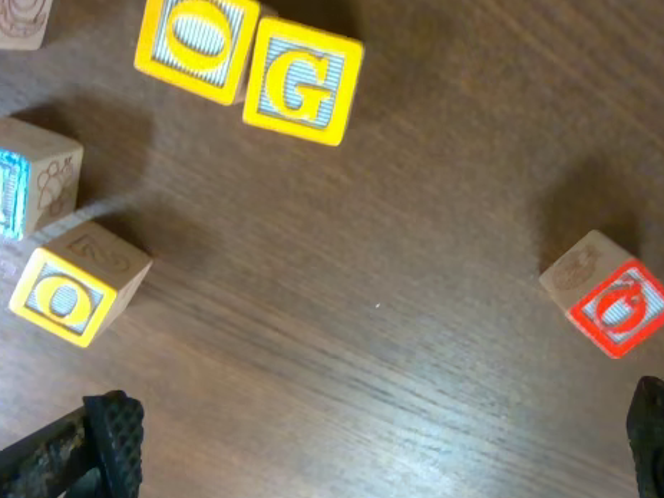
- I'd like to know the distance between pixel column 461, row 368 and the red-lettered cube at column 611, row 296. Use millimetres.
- 77 mm
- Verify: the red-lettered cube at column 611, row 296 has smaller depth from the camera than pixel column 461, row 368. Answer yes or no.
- Yes
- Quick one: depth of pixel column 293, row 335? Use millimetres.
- 211 mm
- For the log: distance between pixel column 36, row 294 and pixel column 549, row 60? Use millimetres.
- 204 mm
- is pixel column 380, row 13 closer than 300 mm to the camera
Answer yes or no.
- Yes
